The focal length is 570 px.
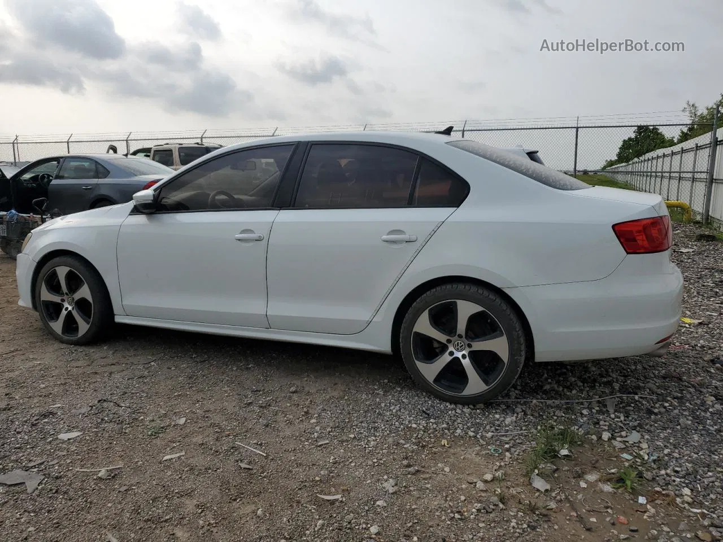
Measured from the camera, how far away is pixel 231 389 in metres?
3.61

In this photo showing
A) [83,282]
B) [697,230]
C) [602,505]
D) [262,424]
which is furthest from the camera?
[697,230]

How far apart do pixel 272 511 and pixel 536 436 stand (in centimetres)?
139

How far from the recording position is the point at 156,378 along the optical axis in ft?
12.4

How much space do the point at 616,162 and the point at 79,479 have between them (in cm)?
5460

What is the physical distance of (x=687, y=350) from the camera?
4121 millimetres

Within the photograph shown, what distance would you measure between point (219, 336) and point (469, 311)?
2.35m

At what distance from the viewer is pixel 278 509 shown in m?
2.40

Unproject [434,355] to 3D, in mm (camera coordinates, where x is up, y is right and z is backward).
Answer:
(-505, 432, -3373)

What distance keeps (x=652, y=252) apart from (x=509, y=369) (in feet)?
3.14

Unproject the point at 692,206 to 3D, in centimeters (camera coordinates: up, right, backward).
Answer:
(158, 808, -1384)

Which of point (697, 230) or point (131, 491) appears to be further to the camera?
point (697, 230)

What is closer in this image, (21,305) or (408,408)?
(408,408)

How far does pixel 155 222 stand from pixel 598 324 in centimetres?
296

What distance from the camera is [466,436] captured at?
2977 millimetres

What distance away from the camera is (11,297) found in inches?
241

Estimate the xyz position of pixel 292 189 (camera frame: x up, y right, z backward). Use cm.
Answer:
(52, -44, -367)

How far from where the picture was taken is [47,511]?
7.86ft

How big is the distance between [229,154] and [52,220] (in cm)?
178

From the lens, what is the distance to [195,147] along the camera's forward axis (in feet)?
47.6

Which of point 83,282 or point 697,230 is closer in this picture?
point 83,282

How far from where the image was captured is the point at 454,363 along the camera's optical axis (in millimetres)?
3264

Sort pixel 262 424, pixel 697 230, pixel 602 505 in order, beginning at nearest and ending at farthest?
pixel 602 505 → pixel 262 424 → pixel 697 230
